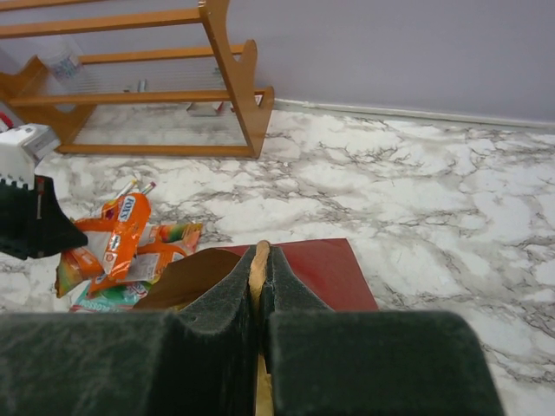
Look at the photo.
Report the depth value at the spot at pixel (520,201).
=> 53.8 cm
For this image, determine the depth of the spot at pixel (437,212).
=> 55.2 cm
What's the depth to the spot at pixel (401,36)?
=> 57.5 cm
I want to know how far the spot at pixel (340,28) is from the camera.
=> 59.6 cm
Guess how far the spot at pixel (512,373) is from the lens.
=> 41.9 cm
